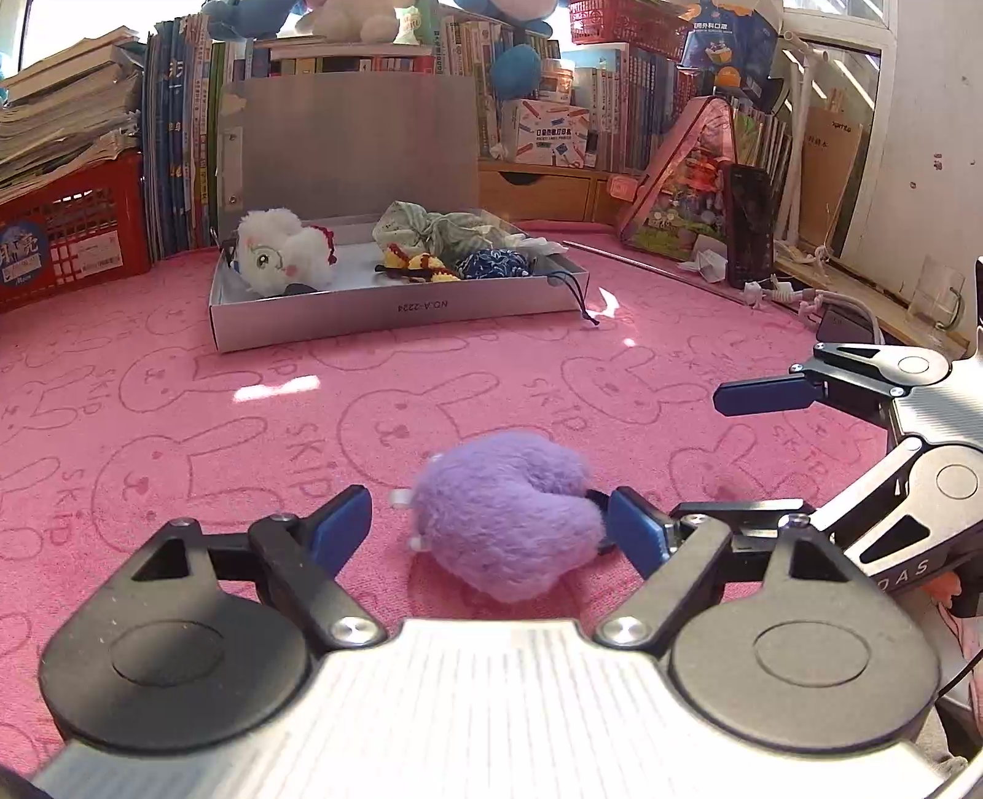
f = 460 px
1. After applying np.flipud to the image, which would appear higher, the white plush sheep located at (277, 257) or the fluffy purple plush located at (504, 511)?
the fluffy purple plush
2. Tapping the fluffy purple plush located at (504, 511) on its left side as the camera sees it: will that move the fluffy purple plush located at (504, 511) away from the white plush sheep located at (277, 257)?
yes
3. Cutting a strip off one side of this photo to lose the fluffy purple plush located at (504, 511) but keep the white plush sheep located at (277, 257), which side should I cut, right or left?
right
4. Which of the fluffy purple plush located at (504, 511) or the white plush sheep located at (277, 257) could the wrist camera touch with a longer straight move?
the white plush sheep
